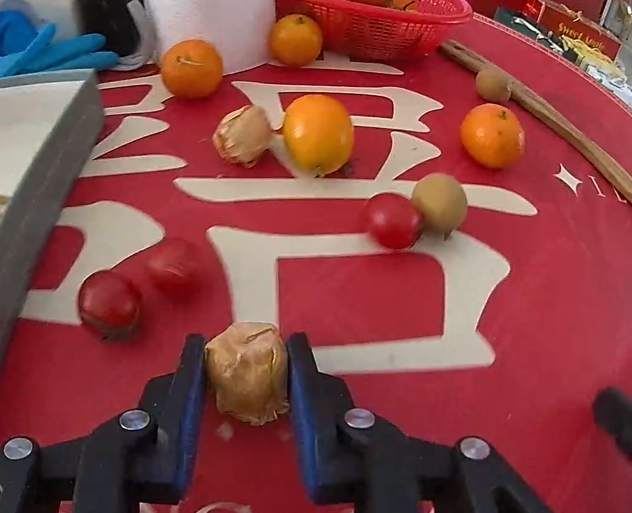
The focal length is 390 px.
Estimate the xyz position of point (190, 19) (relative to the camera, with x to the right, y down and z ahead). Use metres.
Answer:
(-0.066, -0.137, 0.184)

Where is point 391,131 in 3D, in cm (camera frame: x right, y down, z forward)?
(4.4, -6.9, 20.8)

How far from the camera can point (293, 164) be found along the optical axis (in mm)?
182

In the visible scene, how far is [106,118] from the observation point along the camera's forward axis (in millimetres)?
187

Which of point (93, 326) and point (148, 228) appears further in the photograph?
point (148, 228)

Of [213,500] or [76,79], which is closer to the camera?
[213,500]

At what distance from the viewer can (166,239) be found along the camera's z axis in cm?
14.8

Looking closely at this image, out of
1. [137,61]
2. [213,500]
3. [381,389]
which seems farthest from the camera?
[137,61]

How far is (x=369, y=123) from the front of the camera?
209 millimetres

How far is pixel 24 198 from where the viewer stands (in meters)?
0.11

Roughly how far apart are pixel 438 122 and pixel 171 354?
0.20 m

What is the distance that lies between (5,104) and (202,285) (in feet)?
0.53

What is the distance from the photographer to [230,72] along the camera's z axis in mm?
221

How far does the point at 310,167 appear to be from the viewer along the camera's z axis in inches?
6.57

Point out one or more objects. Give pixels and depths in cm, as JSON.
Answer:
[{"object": "table mat", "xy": [380, 323], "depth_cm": 14.2}, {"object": "husked fruit", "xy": [246, 379], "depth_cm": 10.1}, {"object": "tray", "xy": [36, 191], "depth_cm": 12.3}, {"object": "basket", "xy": [371, 11], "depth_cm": 19.5}]

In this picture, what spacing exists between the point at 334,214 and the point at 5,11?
0.26 meters

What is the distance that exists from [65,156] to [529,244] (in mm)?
225

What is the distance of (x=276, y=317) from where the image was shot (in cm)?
13.8
